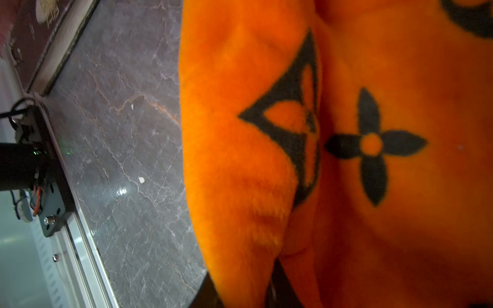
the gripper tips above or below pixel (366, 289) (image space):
above
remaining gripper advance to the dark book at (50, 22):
0.24 m
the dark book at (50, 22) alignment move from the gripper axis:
left 0.28 m, up 0.13 m
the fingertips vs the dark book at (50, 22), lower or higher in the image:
lower
